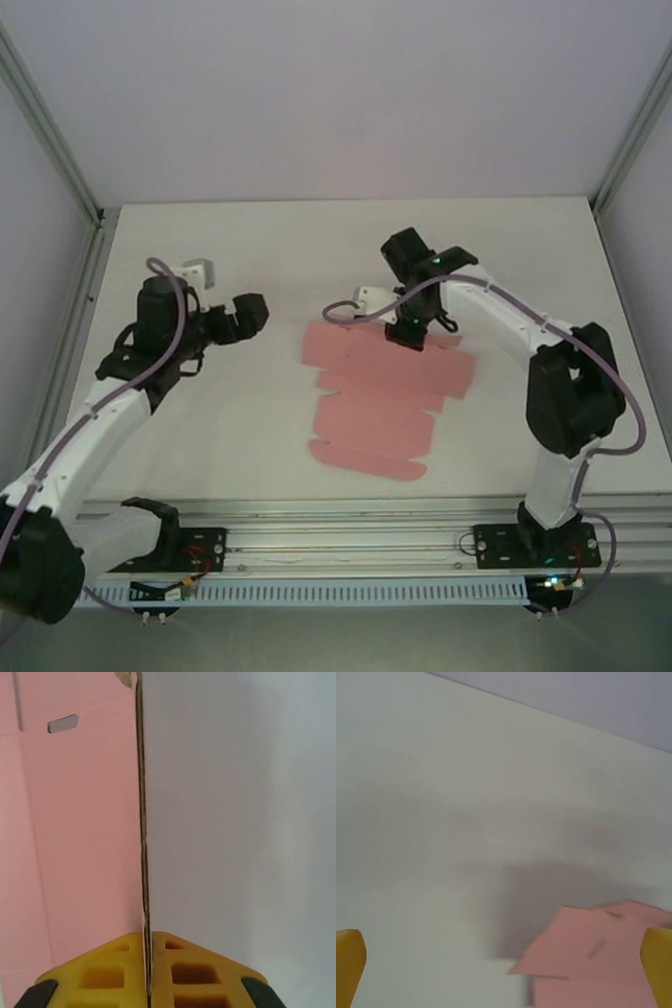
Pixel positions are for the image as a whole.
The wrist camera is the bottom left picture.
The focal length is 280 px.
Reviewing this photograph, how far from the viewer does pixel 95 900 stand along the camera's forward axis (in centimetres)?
17.5

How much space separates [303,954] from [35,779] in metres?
0.23

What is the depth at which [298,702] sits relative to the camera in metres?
0.18

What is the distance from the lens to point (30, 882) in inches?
6.58

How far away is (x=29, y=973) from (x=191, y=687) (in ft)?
0.68

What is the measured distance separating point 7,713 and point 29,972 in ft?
0.52

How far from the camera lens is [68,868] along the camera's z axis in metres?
0.17

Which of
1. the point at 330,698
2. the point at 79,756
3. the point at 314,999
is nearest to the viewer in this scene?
the point at 79,756

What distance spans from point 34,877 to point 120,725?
10.4 cm

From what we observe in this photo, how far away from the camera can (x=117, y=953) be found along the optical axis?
7.6cm

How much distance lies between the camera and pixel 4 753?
0.499ft

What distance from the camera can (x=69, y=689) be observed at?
0.15m

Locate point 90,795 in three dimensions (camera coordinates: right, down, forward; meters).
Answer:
(-0.046, -0.027, 0.166)

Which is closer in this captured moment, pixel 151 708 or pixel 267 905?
pixel 151 708

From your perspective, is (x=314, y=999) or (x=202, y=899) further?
(x=314, y=999)

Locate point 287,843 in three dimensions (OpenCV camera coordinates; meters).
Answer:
(0.081, 0.002, 0.199)

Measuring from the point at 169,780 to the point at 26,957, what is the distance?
5.74 inches

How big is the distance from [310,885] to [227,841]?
0.07 m

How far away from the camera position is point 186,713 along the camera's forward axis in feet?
0.56

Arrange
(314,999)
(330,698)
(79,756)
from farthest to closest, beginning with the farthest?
(314,999) → (330,698) → (79,756)

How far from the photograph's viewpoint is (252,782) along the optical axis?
0.19 meters

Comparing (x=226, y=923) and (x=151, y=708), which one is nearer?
(x=151, y=708)

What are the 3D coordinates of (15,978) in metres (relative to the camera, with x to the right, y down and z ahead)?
(-0.100, 0.091, 0.175)
